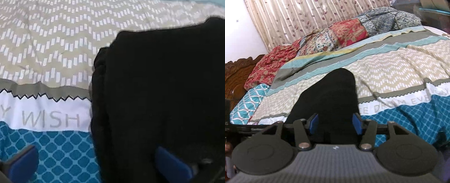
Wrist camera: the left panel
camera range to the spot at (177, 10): 409mm
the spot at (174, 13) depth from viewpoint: 398mm
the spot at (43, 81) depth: 246mm
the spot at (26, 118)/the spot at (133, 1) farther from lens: the spot at (133, 1)
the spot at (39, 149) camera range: 192mm
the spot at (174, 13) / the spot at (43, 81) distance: 285mm
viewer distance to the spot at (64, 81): 253mm
